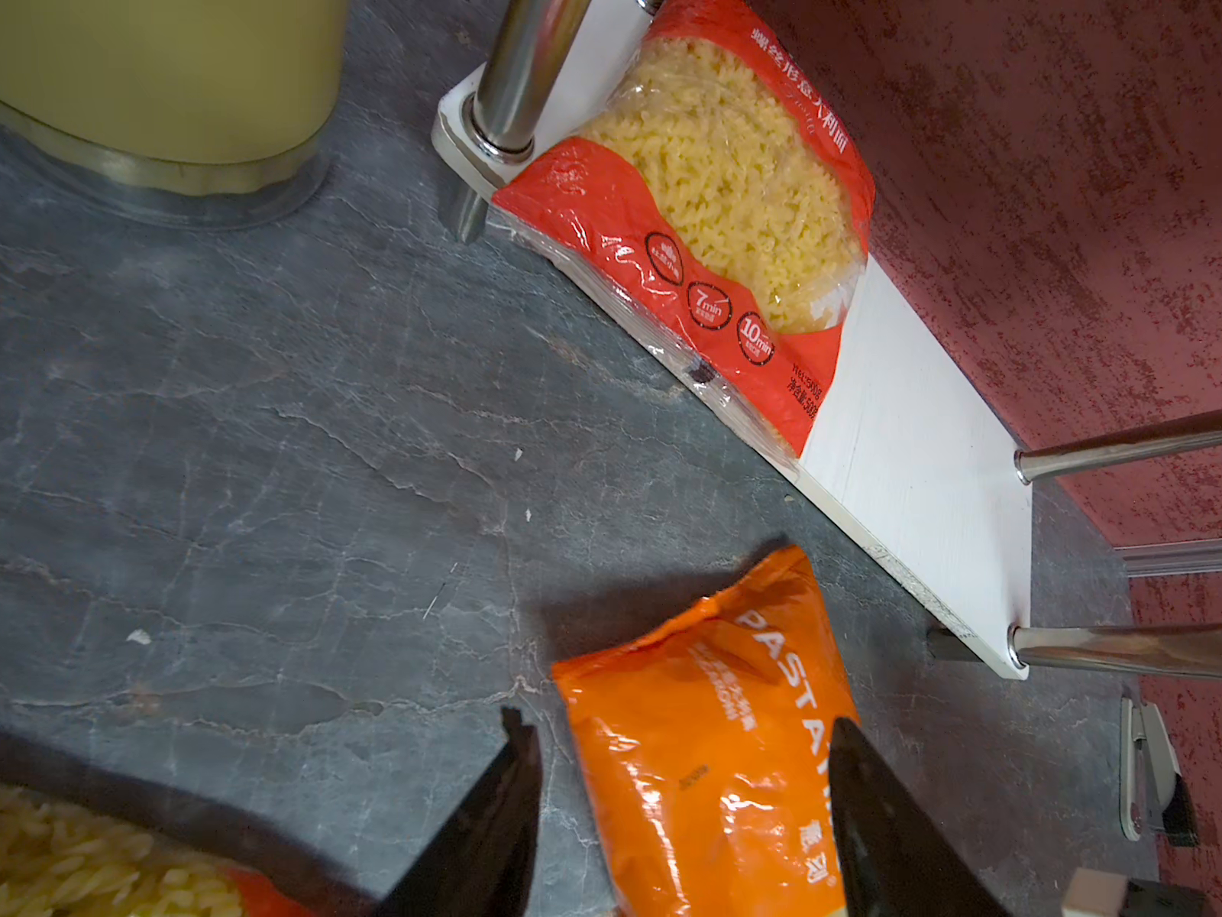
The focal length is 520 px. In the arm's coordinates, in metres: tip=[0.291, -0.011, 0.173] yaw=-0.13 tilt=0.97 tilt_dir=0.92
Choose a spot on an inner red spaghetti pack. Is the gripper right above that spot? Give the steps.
Inner red spaghetti pack: at (699, 208)
Going straight down, the gripper lands at: (452, 692)
Offset right in the picture ~ 0.051 m
Offset up in the picture ~ 0.187 m
Picture right, in the arm's axes = (cos(yaw), sin(yaw)) = (cos(-0.13), sin(-0.13)) = (0.992, -0.130)
Picture up, in the arm's axes = (-sin(yaw), cos(yaw)) = (0.130, 0.992)
Move = offset right * picture right + offset up * picture up = 0.051 * (0.992, -0.130) + 0.187 * (0.130, 0.992) = (0.075, 0.179) m
Goal = tip + move = (0.291, -0.011) + (0.075, 0.179) = (0.366, 0.168) m
Distance to move = sqrt(0.075**2 + 0.179**2) = 0.194 m
Lined up (within 0.02 m)? 0.194 >= 0.02, so no
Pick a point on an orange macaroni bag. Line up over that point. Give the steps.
Orange macaroni bag: at (703, 711)
Going straight down, the gripper lands at: (452, 692)
Offset right in the picture ~ 0.097 m
Offset up in the picture ~ -0.009 m
Picture right, in the arm's axes = (cos(yaw), sin(yaw)) = (cos(-0.13), sin(-0.13)) = (0.992, -0.130)
Picture up, in the arm's axes = (-sin(yaw), cos(yaw)) = (0.130, 0.992)
Move = offset right * picture right + offset up * picture up = 0.097 * (0.992, -0.130) + (-0.009) * (0.130, 0.992) = (0.095, -0.022) m
Goal = tip + move = (0.291, -0.011) + (0.095, -0.022) = (0.386, -0.033) m
Distance to move = sqrt(0.095**2 + (-0.022)**2) = 0.098 m
Lined up before the move (within 0.02 m)? 0.098 >= 0.02, so no
